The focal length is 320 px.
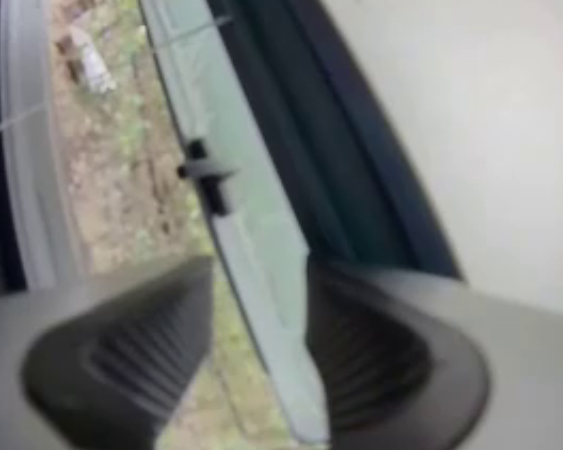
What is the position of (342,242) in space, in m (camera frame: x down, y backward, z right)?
(0.007, -0.130, 0.024)

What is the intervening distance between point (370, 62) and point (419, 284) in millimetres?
337

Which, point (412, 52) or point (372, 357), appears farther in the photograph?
point (412, 52)

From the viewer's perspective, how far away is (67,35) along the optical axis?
1400 mm

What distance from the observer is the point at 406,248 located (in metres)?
0.124

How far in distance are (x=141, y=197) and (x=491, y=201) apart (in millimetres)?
1569

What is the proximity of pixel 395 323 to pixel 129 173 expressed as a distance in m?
1.715

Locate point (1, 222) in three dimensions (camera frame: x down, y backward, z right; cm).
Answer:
(1.2, -15.7, -16.3)

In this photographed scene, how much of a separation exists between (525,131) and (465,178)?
85 mm

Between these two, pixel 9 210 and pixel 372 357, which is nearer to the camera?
pixel 372 357

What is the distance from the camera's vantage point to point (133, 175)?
5.181 ft

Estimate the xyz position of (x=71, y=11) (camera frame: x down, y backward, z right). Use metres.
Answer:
(-1.244, -1.453, -1.348)

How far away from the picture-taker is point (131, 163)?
1583 mm

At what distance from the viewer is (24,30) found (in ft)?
0.701

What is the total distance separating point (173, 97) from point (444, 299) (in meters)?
0.456

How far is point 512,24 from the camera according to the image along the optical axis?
10.80 inches

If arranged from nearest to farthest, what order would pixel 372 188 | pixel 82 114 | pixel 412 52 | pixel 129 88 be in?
pixel 372 188, pixel 412 52, pixel 82 114, pixel 129 88

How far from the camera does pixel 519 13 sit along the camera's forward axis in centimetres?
26.7

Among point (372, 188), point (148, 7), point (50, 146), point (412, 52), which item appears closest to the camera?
point (372, 188)

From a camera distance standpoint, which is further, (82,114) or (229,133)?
(82,114)

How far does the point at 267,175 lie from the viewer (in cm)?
43.7

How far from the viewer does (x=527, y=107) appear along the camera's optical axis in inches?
11.67

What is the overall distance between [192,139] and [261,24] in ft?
1.176
